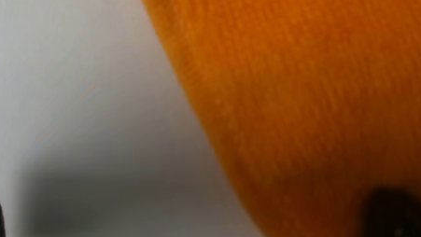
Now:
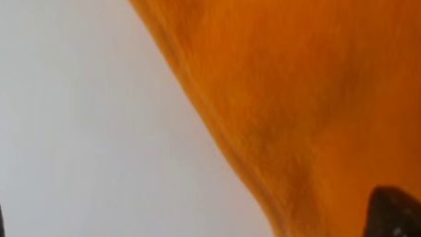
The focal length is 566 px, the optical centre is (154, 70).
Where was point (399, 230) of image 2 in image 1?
on the gripper
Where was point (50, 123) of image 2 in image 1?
out of view
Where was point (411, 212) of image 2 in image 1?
on the gripper
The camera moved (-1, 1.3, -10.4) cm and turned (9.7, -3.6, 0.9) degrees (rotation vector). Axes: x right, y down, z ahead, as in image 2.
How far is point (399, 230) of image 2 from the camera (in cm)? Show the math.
Match in image 1: it moves with the camera, so can't triangulate
Estimated depth ≈ 9.7 cm
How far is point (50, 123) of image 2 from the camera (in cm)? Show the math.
Match in image 1: out of view, so can't triangulate
Estimated depth ≈ 22.7 cm
